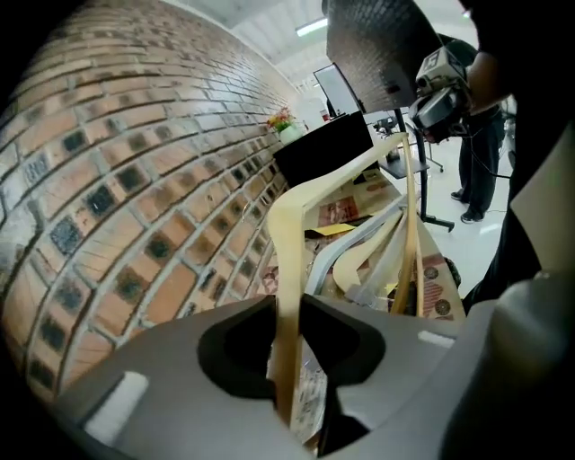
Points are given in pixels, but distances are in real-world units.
> Q: distance between the spot at pixel <234, 181> and the spot at pixel <309, 250>? A rough figure will do. Tell me briefly.
Close to 28cm.
> Q: distance between the spot at pixel <187, 238> and the spot at pixel <255, 252>? A rough figure will do. Tell me briefly.
Close to 18cm.
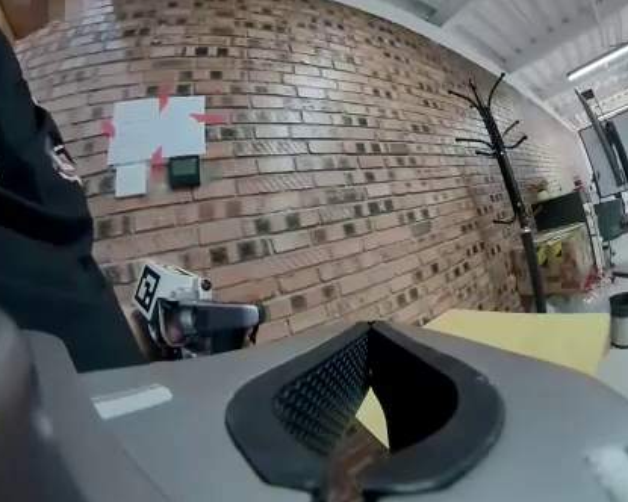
> Q: distance between the spot at pixel <344, 8> and the spot at pixel <368, 96>? A rough figure will do. Tell me briefly.
Close to 68cm.
> Q: distance between the spot at pixel <371, 285> and the spot at pixel <326, 133>? A rough figure will do. Tell me briefly.
Close to 58cm.
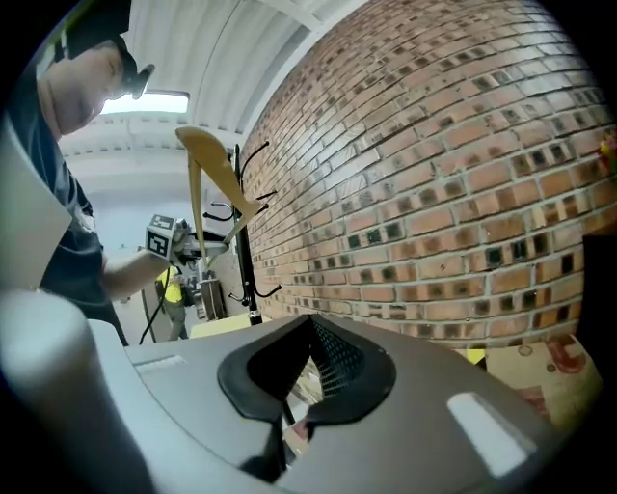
> Q: distance between the spot at pixel <397, 277> and the spot at pixel <183, 172>? A rough figure will do. Tell me briefly.
Close to 248cm.
> Q: distance between the spot at pixel <217, 301> and the spot at pixel <279, 329>? A rough figure will do. Tell me briefly.
Close to 398cm.
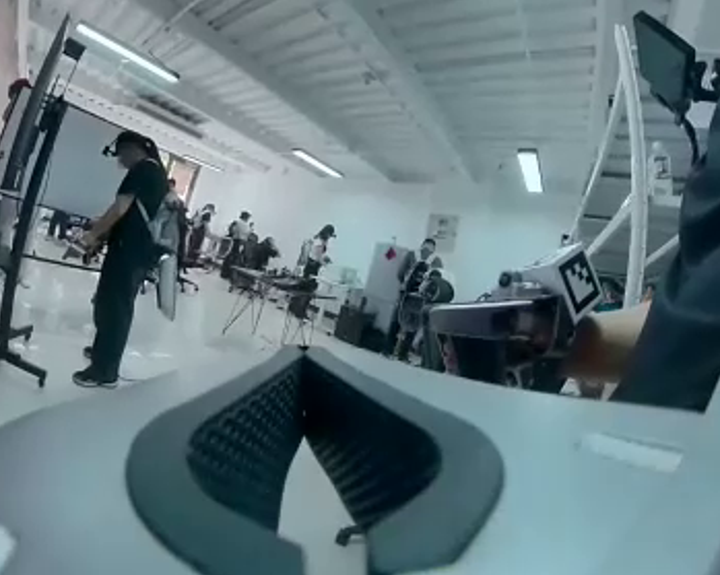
> Q: distance between the spot at pixel <277, 334> and the spot at pixel <25, 351>? A rough figure will do. Tell me briefly.
Close to 261cm.
> Q: distance between the spot at pixel <186, 165> and the spot at pixel <386, 170>? A rough figure will do. Tell me briefly.
Close to 312cm.
